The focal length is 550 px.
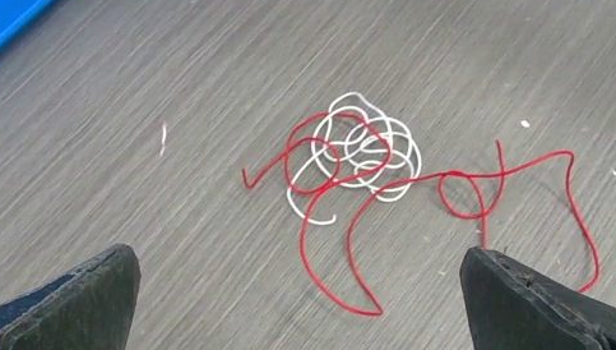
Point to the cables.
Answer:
[359, 157]

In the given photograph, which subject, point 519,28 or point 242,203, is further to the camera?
point 519,28

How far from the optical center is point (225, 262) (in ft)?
1.128

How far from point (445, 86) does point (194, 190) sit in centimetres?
18.2

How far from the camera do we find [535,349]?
10.2 cm

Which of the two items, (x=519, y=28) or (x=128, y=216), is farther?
(x=519, y=28)

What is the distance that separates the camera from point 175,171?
36.9cm

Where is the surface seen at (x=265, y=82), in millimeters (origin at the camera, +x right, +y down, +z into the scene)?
(-29, -64, 388)

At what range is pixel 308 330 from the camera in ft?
1.063

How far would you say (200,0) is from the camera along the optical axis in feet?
1.372

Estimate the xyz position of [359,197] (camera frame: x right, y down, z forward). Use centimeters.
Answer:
(3.3, 1.4, 35.1)

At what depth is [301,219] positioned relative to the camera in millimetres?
349

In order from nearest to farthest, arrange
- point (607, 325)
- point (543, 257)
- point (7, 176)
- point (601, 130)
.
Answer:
point (607, 325) → point (543, 257) → point (601, 130) → point (7, 176)

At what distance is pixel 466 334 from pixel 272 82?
208 millimetres

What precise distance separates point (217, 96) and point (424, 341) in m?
0.212

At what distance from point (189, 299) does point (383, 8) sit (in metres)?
0.243

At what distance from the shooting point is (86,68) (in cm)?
40.5

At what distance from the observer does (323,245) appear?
342 millimetres
